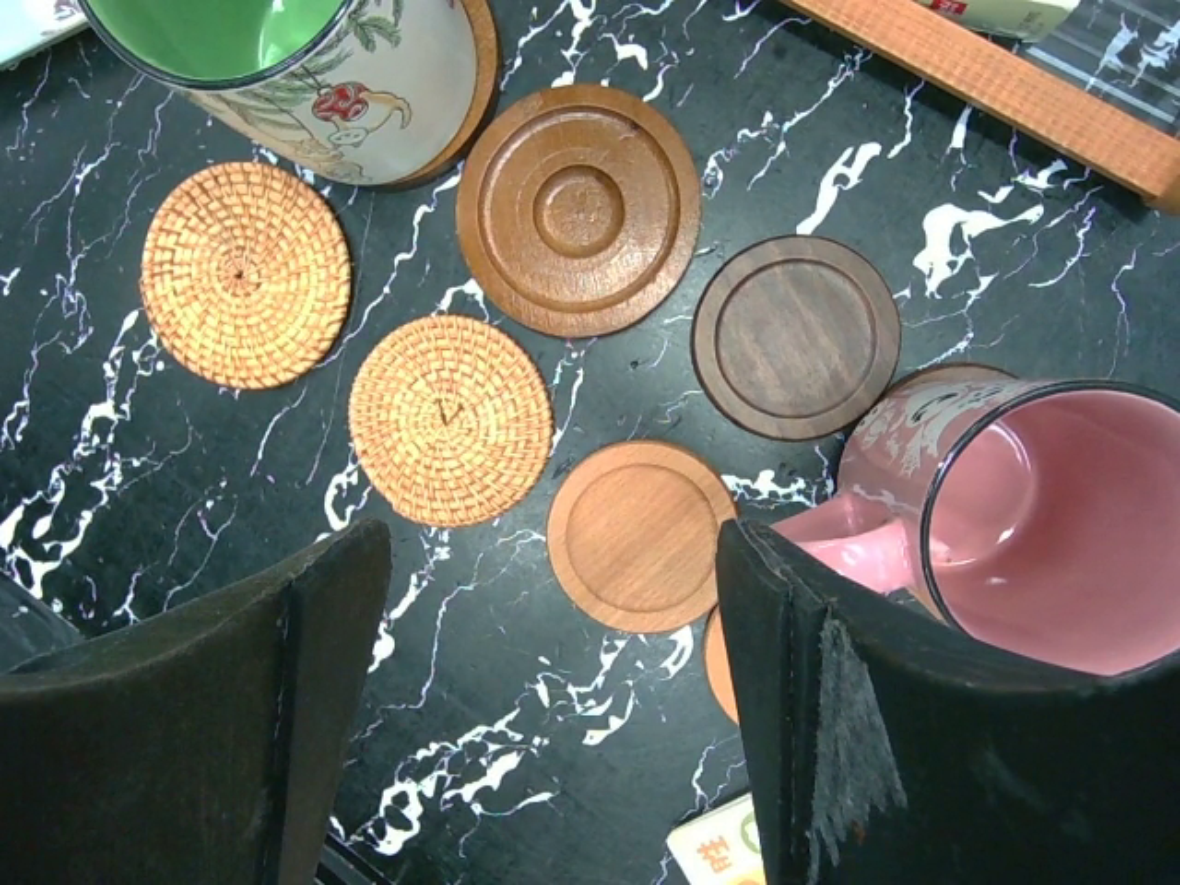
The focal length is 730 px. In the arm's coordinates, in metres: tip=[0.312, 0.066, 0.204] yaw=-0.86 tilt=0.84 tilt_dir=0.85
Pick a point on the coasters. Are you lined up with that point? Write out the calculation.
Coasters: at (443, 415)
Spot straight below the gripper: (619, 466)
Error right in the picture ~ -0.082 m
Error up in the picture ~ 0.022 m
Picture right, in the arm's axes = (cos(yaw), sin(yaw)) = (cos(-0.86), sin(-0.86)) = (0.652, -0.758)
Picture up, in the arm's axes = (-sin(yaw), cos(yaw)) = (0.758, 0.652)
Move = error right * picture right + error up * picture up = -0.082 * (0.652, -0.758) + 0.022 * (0.758, 0.652) = (-0.037, 0.076) m
Target = tip + move = (0.312, 0.066) + (-0.037, 0.076) = (0.275, 0.142) m
Distance to move = sqrt((-0.037)**2 + 0.076**2) = 0.085 m
Lined up (within 0.02 m)? 0.085 >= 0.02, so no
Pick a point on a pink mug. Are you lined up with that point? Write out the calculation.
Pink mug: at (1079, 535)
Spot straight below the gripper: (619, 466)
Error right in the picture ~ 0.174 m
Error up in the picture ~ -0.020 m
Picture right, in the arm's axes = (cos(yaw), sin(yaw)) = (cos(-0.86), sin(-0.86)) = (0.652, -0.758)
Picture up, in the arm's axes = (-sin(yaw), cos(yaw)) = (0.758, 0.652)
Move = error right * picture right + error up * picture up = 0.174 * (0.652, -0.758) + (-0.020) * (0.758, 0.652) = (0.098, -0.145) m
Target = tip + move = (0.312, 0.066) + (0.098, -0.145) = (0.410, -0.079) m
Distance to move = sqrt(0.098**2 + (-0.145)**2) = 0.175 m
Lined up (within 0.02 m)? 0.175 >= 0.02, so no
